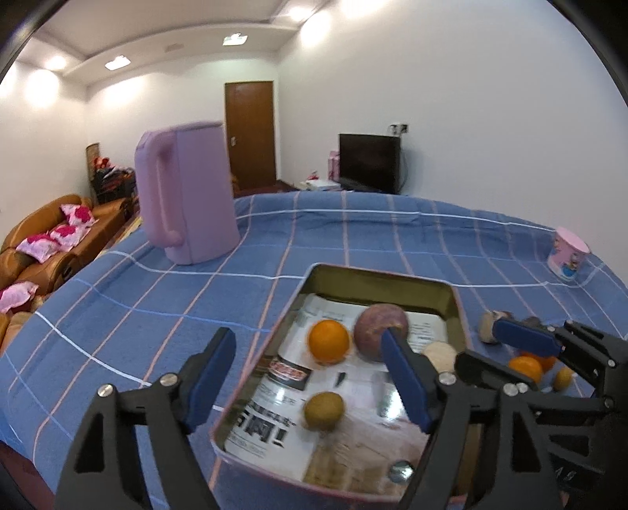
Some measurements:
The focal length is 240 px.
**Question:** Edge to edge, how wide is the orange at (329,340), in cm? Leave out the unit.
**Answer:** 3.4

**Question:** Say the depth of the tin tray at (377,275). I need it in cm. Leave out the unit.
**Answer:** 23.2

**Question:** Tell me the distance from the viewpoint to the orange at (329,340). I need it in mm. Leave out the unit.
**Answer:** 173

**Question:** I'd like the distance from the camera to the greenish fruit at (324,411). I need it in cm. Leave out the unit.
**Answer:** 13.3

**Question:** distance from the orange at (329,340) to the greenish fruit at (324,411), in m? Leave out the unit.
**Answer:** 0.055

